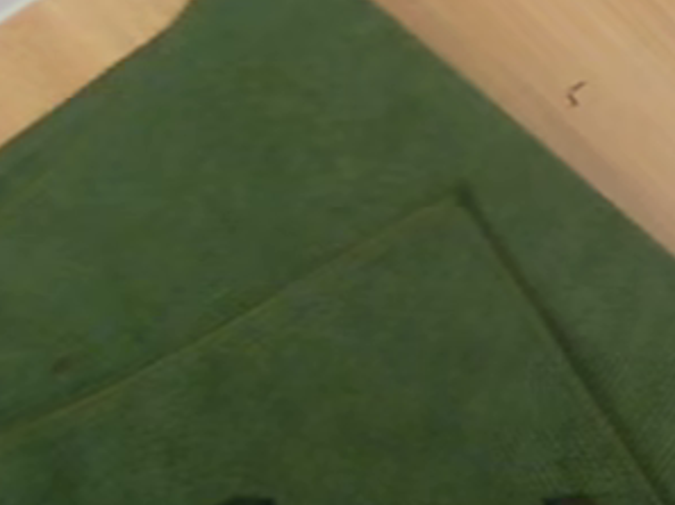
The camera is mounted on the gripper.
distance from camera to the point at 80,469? roughly 265 mm
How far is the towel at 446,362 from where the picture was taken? roughly 253 mm
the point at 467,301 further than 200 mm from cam yep
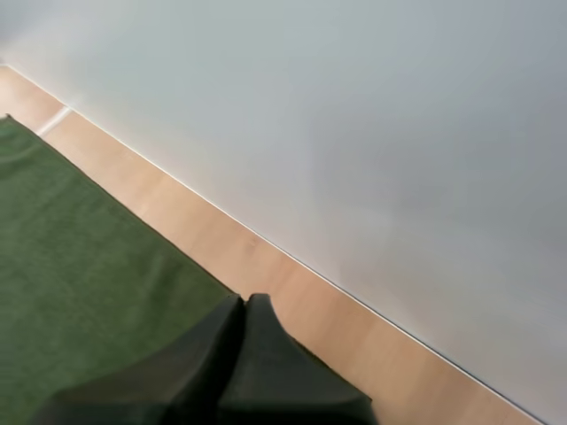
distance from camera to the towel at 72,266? roughly 343 mm
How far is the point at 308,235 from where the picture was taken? roughly 299 mm
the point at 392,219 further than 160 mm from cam yep
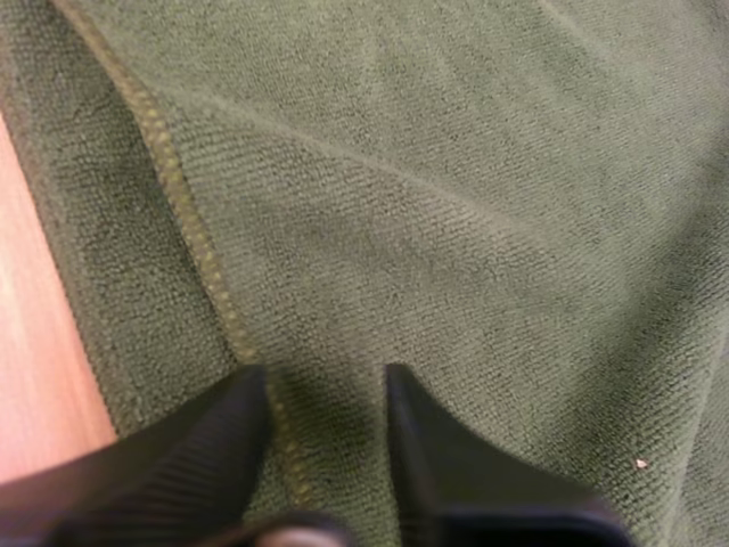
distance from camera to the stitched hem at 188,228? roughly 120 mm
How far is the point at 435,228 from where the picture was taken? roughly 156 mm
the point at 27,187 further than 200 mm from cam nope
